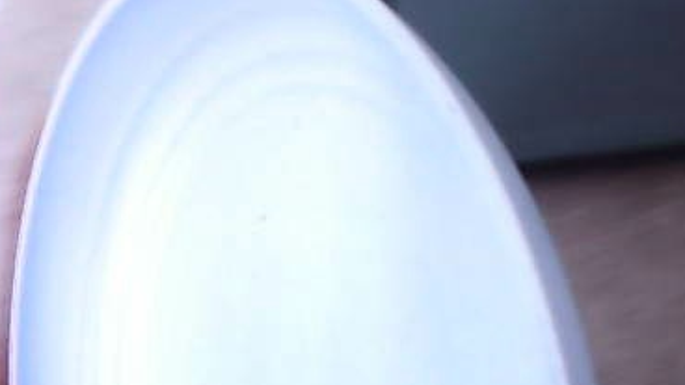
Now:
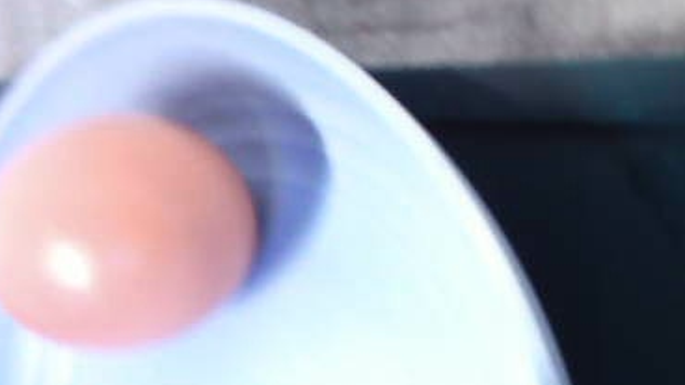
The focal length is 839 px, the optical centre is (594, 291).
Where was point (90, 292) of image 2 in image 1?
out of view
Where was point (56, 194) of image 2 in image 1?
out of view
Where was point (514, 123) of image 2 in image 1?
out of view
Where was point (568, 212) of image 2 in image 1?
out of view
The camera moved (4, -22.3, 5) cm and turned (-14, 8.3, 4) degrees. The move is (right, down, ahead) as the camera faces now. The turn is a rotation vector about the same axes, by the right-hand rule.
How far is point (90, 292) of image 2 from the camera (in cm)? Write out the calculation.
Match in image 1: out of view, so can't triangulate
Estimated depth: about 15.2 cm
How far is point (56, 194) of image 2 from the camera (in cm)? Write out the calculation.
Match in image 1: out of view, so can't triangulate
Estimated depth: about 14.5 cm
